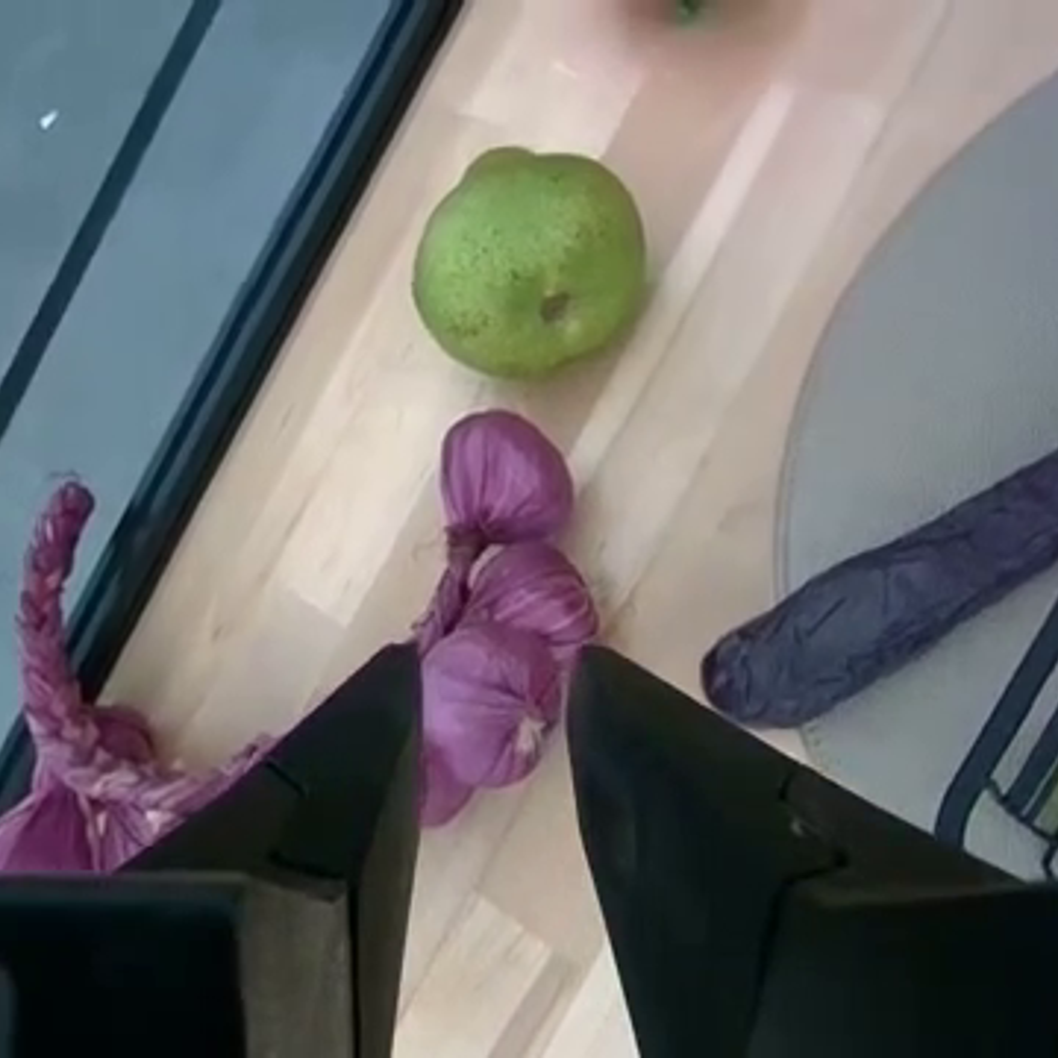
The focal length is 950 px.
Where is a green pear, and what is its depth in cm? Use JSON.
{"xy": [527, 263], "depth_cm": 31.2}
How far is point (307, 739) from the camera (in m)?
0.081
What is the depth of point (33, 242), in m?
1.997
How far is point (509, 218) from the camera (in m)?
0.313
